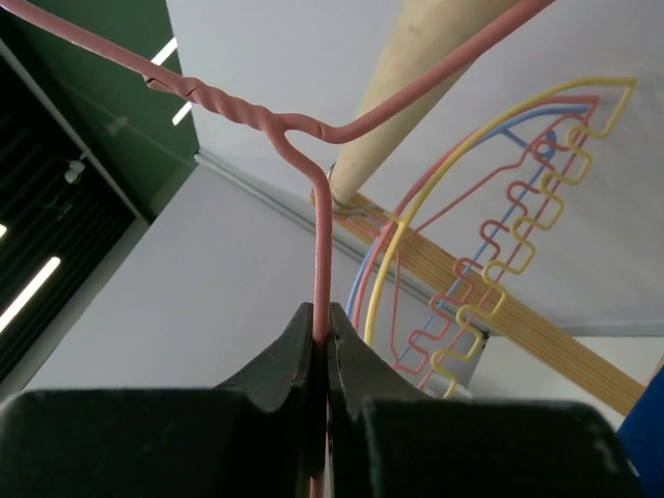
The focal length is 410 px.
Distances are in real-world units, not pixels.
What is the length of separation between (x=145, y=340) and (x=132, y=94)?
145.3cm

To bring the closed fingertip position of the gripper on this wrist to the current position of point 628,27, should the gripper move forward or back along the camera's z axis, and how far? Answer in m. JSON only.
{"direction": "forward", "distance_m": 0.176}

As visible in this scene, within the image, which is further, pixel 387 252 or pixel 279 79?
pixel 279 79

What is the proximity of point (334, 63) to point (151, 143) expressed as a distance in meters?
1.99

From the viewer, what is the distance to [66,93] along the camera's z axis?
2103mm

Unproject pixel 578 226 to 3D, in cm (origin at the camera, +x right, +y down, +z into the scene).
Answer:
(35.0, -3.7, 57.1)

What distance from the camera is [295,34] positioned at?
52.9 centimetres

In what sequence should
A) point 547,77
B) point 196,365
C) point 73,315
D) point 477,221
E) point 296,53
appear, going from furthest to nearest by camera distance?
1. point 73,315
2. point 196,365
3. point 477,221
4. point 296,53
5. point 547,77

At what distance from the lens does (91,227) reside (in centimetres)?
302.3

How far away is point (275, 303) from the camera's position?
1.07 metres

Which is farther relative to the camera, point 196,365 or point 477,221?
point 196,365

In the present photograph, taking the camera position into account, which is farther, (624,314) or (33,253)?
(33,253)

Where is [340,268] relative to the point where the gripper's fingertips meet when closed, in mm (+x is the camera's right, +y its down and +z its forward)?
(28, 23, 973)

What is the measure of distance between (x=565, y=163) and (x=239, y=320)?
2.730 feet

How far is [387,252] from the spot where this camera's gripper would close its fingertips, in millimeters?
225

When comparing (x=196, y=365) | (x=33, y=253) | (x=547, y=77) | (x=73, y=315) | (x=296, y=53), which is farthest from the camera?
(x=73, y=315)

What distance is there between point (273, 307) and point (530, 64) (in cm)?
82.7

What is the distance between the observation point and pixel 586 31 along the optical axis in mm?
343

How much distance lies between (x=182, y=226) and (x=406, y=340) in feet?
2.22

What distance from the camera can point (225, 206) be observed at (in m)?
1.09

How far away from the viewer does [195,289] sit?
1.04 m

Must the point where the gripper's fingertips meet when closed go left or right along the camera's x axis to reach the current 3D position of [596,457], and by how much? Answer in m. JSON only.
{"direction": "right", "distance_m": 0.024}

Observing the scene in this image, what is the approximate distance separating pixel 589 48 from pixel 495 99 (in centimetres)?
10.8

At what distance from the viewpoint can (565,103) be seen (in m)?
0.40

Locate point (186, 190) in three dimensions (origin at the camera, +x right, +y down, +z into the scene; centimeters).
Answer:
(-38.6, -16.5, 107.5)

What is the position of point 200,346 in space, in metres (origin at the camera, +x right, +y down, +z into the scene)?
(-0.329, 0.235, 1.019)

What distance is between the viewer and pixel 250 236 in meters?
1.09
